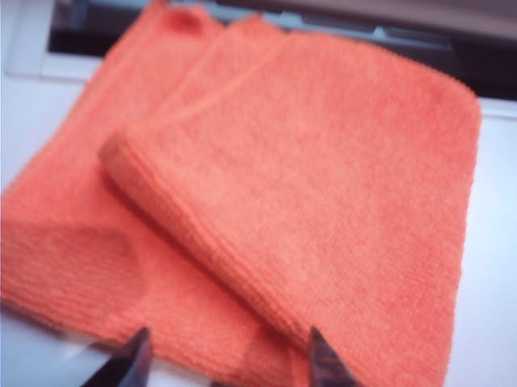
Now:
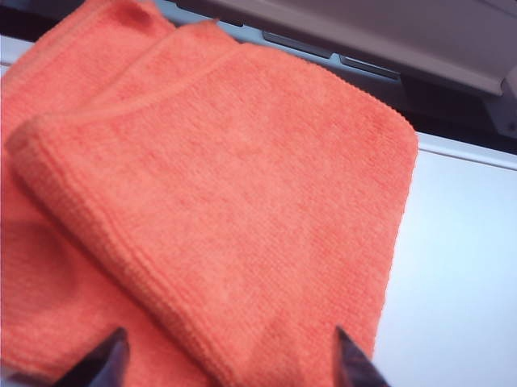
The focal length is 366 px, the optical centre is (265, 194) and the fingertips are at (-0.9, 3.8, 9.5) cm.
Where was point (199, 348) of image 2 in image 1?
[285, 325]
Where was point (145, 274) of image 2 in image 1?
[230, 259]
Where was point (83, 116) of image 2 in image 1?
[160, 122]
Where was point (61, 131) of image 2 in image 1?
[146, 137]
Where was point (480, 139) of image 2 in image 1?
out of view
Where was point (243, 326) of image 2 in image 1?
[325, 303]
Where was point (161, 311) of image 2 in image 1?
[247, 292]
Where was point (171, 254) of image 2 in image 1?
[251, 240]
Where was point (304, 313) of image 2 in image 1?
[381, 288]
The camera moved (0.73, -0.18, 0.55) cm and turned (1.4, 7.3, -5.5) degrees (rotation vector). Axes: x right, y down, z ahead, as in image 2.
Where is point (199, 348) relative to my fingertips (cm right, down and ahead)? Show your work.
In image 1: (285, 325)
Lens distortion: small
Corrected for the turn = (285, 325) rotated by (-1.4, -7.3, 5.5) degrees = (225, 335)
Parallax in x = 225 - 199 = 26 px
Pixels from centre = 225 - 265 = -40 px
Depth = (focal length * move right - pixels from centre * move ahead) / parallax = (366 * 0.73 - (-40) * 0.55) / 26 = (267.18 - (-22)) / 26 = 289.18 / 26 = 11.1 cm
Right of the camera = (x - centre x) * depth / focal length = (199 - 265) * 11.1 / 366 = -2.0 cm
Down from the camera = (y - centre y) * depth / focal length = (348 - 194) * 11.1 / 366 = 4.7 cm
Offset = (right, down, depth) - fingertips = (-2.0, 4.7, 11.1) - (-0.9, 3.8, 9.5) = (-1.1, 0.9, 1.6) cm
If I closed now, would that point be between the fingertips? maybe
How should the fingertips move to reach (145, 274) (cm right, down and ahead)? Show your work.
In image 1: (230, 259)
Lens distortion: small
Corrected for the turn = (230, 259) rotated by (-1.4, -7.3, 5.5) degrees = (175, 264)
Parallax in x = 175 - 145 = 30 px
Pixels from centre = 175 - 265 = -90 px
Depth = (focal length * move right - pixels from centre * move ahead) / parallax = (366 * 0.73 - (-90) * 0.55) / 30 = (267.18 - (-49.5)) / 30 = 316.68 / 30 = 10.6 cm
Right of the camera = (x - centre x) * depth / focal length = (145 - 265) * 10.6 / 366 = -3.5 cm
Down from the camera = (y - centre y) * depth / focal length = (274 - 194) * 10.6 / 366 = 2.3 cm
Offset = (right, down, depth) - fingertips = (-3.5, 2.3, 10.6) - (-0.9, 3.8, 9.5) = (-2.6, -1.5, 1.1) cm
If I closed now, would that point be between the fingertips? no
